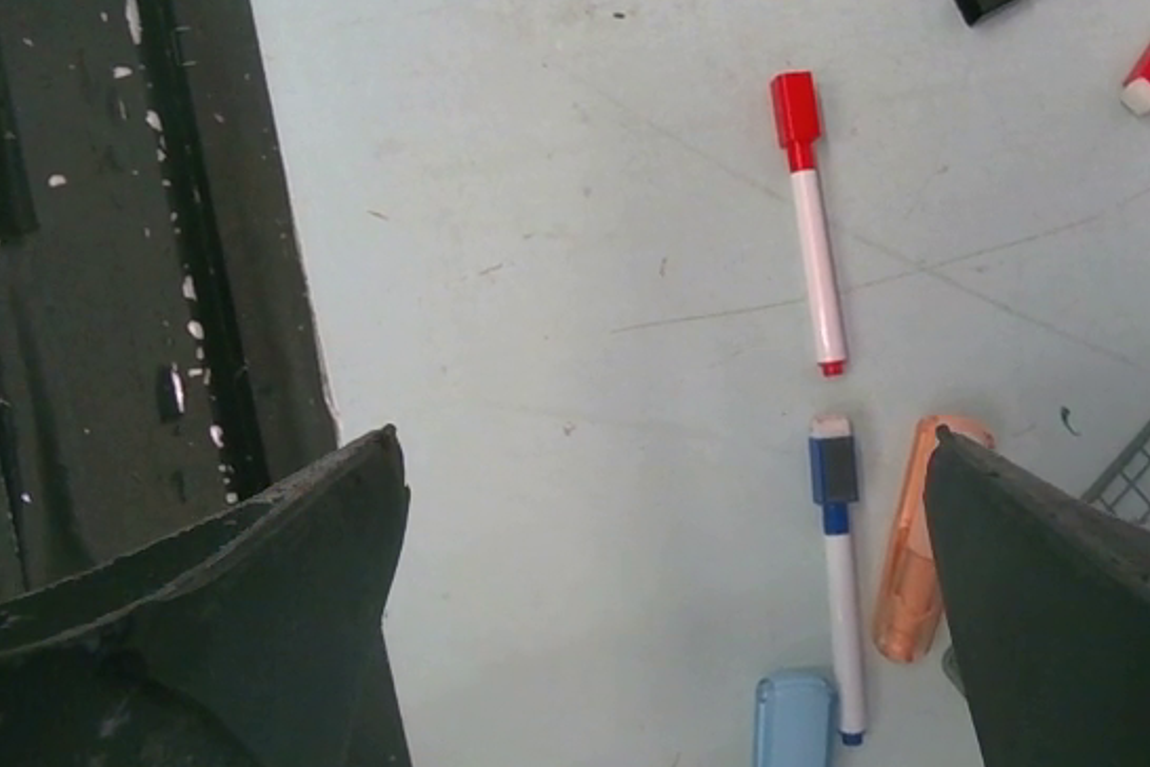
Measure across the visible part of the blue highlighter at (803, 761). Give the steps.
True size ≈ 2.5 cm
Endpoints: (755, 761), (830, 761)
Size in pixels = 830 − 755 = 75 px
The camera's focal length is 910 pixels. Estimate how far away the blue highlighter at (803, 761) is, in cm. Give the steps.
Depth = focal length × true size ÷ size in pixels = 910 × 2.5 ÷ 75 = 30.3 cm
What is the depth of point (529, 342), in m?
0.301
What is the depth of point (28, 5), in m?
0.277
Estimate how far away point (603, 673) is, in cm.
29.8
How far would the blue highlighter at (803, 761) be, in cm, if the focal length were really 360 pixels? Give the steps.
Depth = focal length × true size ÷ size in pixels = 360 × 2.5 ÷ 75 = 12.0 cm
